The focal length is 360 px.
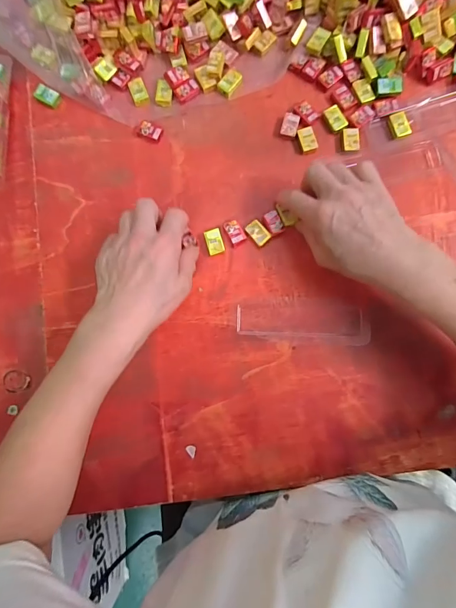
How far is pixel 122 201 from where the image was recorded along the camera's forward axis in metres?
0.385

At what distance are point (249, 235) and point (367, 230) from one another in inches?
4.74

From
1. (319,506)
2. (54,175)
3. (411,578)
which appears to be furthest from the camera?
(54,175)

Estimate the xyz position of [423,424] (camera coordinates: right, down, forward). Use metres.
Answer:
(0.191, 0.118, 0.350)

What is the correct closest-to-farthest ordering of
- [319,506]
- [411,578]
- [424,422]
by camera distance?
[411,578], [319,506], [424,422]

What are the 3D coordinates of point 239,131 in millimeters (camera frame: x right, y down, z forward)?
(13, -190, 391)

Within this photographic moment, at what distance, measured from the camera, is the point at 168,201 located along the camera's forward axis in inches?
14.95

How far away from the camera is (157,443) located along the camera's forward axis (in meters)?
0.352

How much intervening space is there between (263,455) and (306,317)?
143mm

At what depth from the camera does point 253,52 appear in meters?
0.400

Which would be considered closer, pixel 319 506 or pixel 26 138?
pixel 319 506

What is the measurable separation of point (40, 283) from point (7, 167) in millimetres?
134

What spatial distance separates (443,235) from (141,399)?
35.3 centimetres

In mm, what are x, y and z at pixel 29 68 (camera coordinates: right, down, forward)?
(-224, -265, 402)

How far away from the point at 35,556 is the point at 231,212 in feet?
1.106

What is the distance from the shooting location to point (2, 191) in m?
0.386

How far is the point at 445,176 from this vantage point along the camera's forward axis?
14.83 inches

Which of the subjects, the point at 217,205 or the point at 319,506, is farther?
the point at 217,205

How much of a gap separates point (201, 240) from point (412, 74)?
0.295 m

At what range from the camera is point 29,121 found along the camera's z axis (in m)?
0.400

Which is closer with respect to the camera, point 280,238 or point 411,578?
point 411,578

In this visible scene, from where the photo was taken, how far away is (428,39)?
1.258 feet

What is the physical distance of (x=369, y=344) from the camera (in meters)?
0.357
